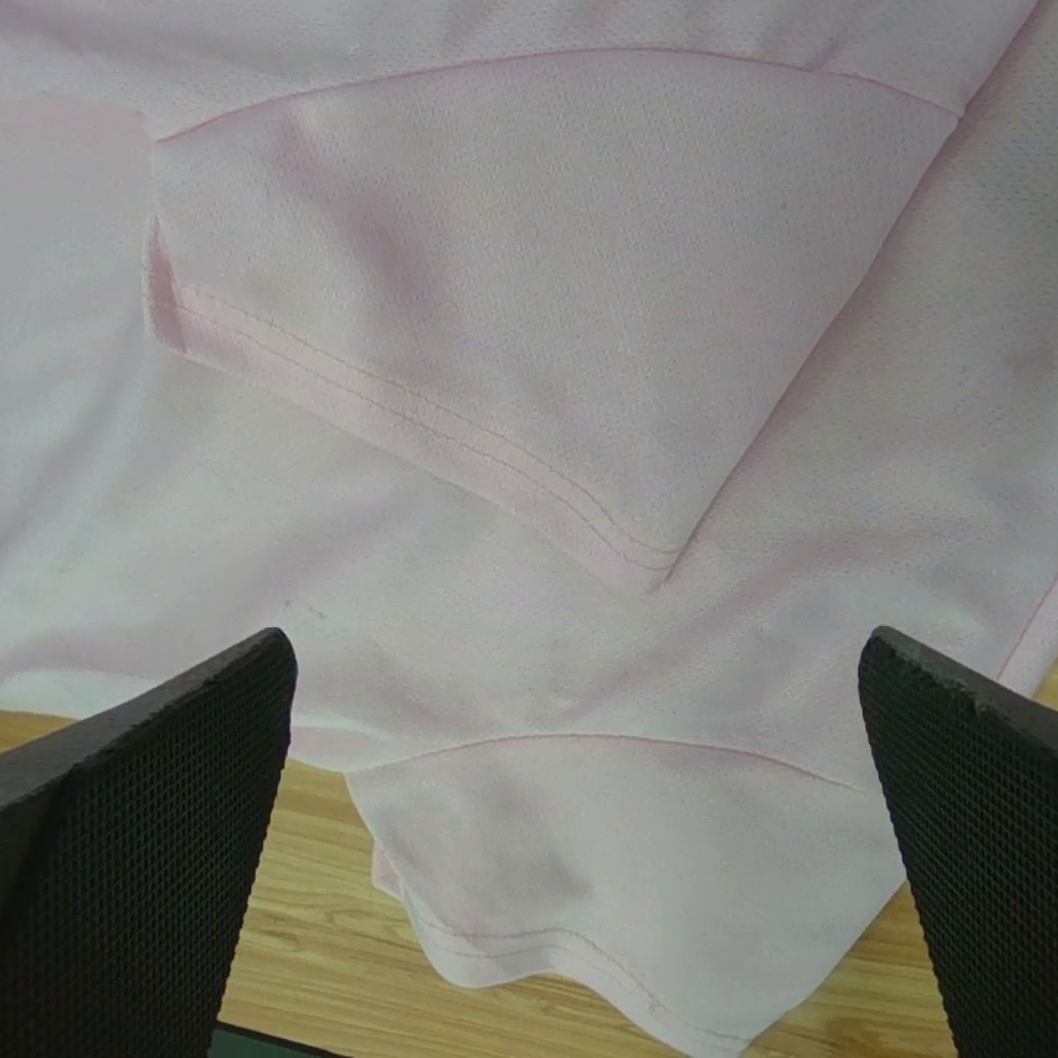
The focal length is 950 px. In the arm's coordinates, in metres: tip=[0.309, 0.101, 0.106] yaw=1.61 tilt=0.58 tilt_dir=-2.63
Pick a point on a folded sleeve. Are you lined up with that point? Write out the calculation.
Folded sleeve: pixel (540, 288)
Where the gripper would land: (695, 461)
Error right in the picture ≈ -0.038 m
Error up in the picture ≈ 0.041 m
Picture right, in the arm's axes = (cos(yaw), sin(yaw)) = (cos(1.61), sin(1.61)) = (-0.039, 0.999)
Picture up, in the arm's axes = (-sin(yaw), cos(yaw)) = (-0.999, -0.039)
Move = error right * picture right + error up * picture up = -0.038 * (-0.039, 0.999) + 0.041 * (-0.999, -0.039) = (-0.039, -0.040) m
New position = tip + move = (0.309, 0.101) + (-0.039, -0.040) = (0.270, 0.061) m
Distance to move = sqrt((-0.039)^2 + (-0.040)^2) = 0.056 m
Lined up (within 0.02 m)? 0.056 >= 0.02, so no
